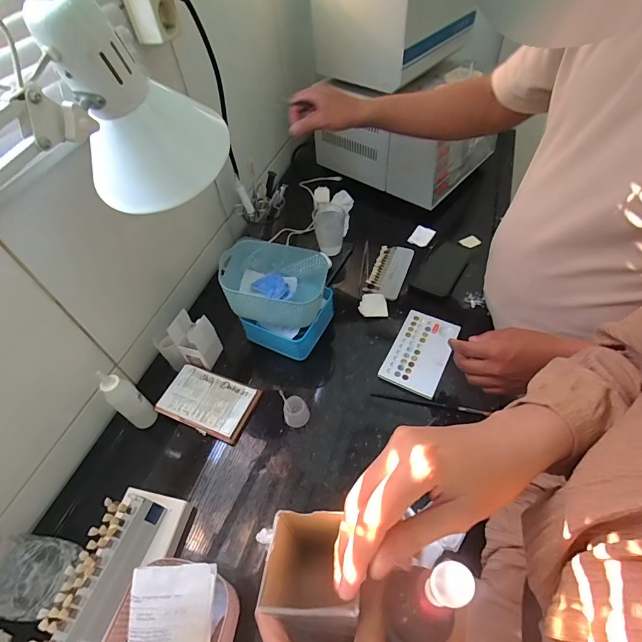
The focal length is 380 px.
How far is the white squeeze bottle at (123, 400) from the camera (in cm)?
57.6
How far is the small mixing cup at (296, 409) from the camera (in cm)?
58.5
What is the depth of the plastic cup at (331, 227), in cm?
79.4
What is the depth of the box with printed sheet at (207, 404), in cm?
62.1
